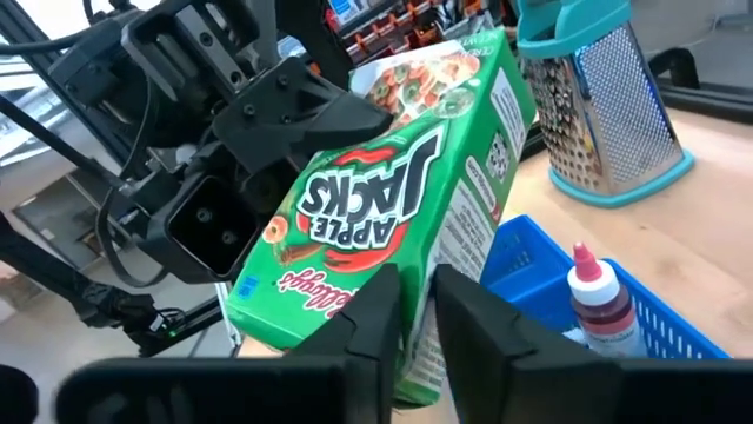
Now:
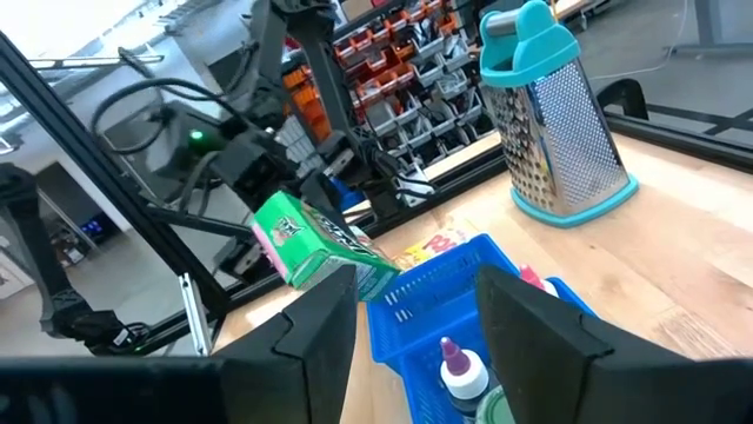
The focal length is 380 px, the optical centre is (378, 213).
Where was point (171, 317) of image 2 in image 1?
[204, 303]
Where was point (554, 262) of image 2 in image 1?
[601, 244]
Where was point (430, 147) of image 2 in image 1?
hidden
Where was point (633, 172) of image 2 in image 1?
[688, 147]
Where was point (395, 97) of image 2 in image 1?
hidden
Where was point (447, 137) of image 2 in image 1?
hidden
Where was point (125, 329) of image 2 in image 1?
[159, 314]
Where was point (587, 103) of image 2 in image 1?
[638, 71]
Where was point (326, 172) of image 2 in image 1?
hidden
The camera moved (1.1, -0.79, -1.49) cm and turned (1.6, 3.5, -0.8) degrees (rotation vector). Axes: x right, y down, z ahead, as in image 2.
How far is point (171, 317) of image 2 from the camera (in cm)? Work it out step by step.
Same point in image 1: (204, 303)
Lens distortion: small
With the camera's turn undone = (204, 303) rotated by (-1.6, -3.5, 0.8) degrees = (172, 315)
Shift in y = 315 - 317 = -2 px, too small to triangulate
Depth by eye: about 76.9 cm
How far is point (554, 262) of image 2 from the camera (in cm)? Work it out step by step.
Same point in image 1: (601, 244)
Lens distortion: small
With the camera's turn undone = (601, 244) rotated by (-1.6, -3.5, 0.8) degrees = (571, 256)
Shift in x = 571 - 554 = 17 px
Pixels from centre = 571 - 378 = 193 px
Depth = (focal length * move right - pixels from centre * move ahead) / shift = (380 * 1.1 - 193 * (-1.49)) / 17 = (418 - (-287.57)) / 17 = 705.57 / 17 = 41.5 cm
